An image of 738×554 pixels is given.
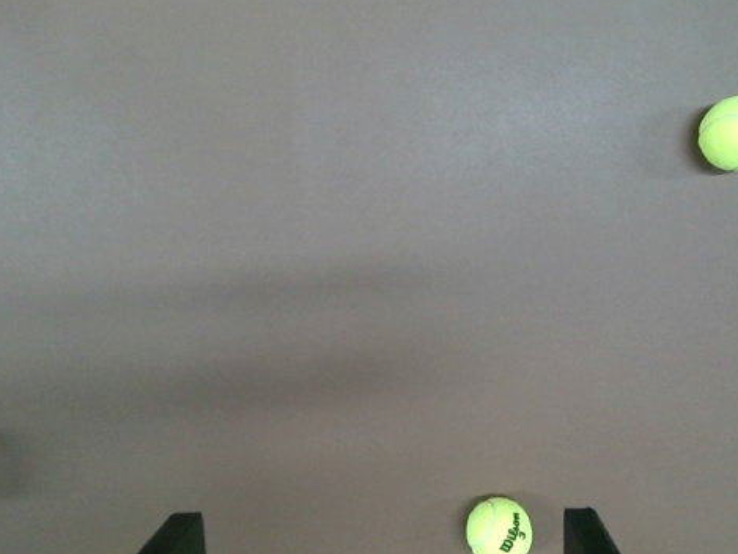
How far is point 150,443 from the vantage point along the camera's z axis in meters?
0.678

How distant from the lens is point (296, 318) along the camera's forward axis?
63.8 centimetres

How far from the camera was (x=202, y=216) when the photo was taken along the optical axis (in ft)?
2.076

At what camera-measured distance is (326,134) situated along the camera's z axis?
0.606m

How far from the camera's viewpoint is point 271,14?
59.5cm

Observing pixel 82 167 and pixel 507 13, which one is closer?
pixel 507 13

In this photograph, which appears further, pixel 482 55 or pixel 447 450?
pixel 447 450

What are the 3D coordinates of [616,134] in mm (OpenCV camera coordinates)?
(239, -138, 573)

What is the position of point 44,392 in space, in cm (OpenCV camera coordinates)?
(-34.7, 12.5, 68.2)

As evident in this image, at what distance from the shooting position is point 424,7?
22.73 inches

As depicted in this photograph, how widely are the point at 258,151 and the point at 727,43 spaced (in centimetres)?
46.0

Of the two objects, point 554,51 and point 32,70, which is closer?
point 554,51

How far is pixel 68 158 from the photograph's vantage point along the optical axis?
0.639 meters

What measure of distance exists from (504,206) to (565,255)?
7.9 cm

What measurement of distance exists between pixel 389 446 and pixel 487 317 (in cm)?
17.5

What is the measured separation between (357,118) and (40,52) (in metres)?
0.316

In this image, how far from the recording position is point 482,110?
585 millimetres

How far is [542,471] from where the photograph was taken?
63.2cm

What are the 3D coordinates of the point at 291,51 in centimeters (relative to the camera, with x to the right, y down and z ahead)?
(-7.3, -21.6, 59.8)

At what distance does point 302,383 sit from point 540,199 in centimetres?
30.9

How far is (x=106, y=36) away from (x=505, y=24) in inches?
15.12
